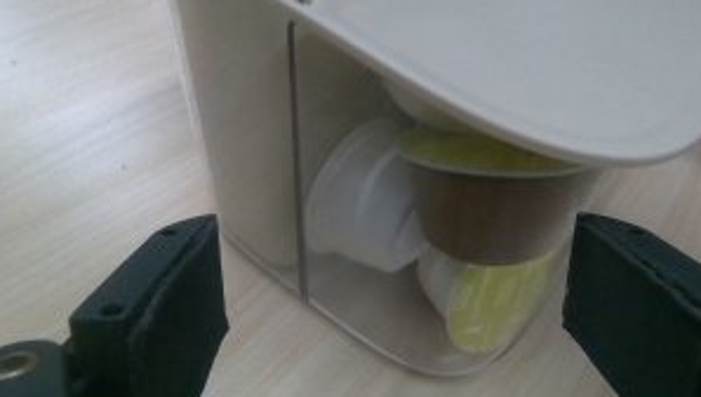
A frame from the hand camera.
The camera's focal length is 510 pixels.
Would the lid at pixel [542, 38] be more than 200mm from the camera in this shot?
A: Yes
B: No
B
Would the spot at [601, 76] be more than 200mm from the camera in this shot?
A: Yes
B: No
B
Would the spot at [438, 144] be more than 60mm from the camera in this shot?
A: Yes
B: No
A
